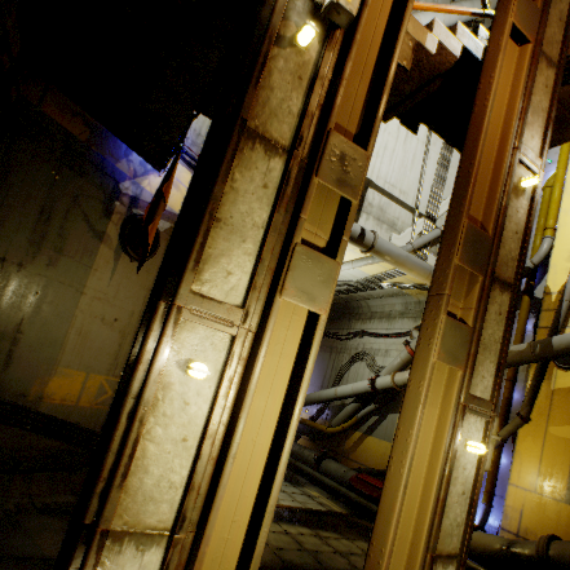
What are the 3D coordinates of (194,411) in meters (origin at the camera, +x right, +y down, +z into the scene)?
(-0.64, 0.91, 2.93)

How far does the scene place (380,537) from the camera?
3568 millimetres

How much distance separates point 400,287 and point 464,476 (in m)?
10.2

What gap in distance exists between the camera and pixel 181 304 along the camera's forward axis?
2915 mm

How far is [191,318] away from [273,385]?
34.9 inches

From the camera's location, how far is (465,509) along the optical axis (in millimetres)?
4027

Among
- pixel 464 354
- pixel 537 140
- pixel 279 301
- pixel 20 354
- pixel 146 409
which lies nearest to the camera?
pixel 146 409

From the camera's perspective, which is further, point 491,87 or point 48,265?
point 48,265

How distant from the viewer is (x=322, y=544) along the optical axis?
7.53 metres

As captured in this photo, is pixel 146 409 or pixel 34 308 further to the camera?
pixel 34 308

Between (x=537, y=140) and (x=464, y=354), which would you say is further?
(x=537, y=140)

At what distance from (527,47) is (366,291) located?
10.8 m

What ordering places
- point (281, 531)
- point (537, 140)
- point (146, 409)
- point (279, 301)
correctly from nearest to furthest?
1. point (146, 409)
2. point (279, 301)
3. point (537, 140)
4. point (281, 531)

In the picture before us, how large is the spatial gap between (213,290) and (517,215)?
3.77 metres

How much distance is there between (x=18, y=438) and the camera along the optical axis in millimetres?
6142

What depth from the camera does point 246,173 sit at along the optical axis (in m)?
3.30

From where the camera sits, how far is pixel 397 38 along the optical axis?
160 inches

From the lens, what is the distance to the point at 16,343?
602 centimetres

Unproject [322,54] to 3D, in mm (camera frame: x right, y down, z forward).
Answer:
(330, -1915, 3696)

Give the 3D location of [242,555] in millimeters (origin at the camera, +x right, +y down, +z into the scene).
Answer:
(-331, 2108, 3045)

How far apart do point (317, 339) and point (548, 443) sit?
8763 mm

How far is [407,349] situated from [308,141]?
10.8 m

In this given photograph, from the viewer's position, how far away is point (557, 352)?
28.1 ft
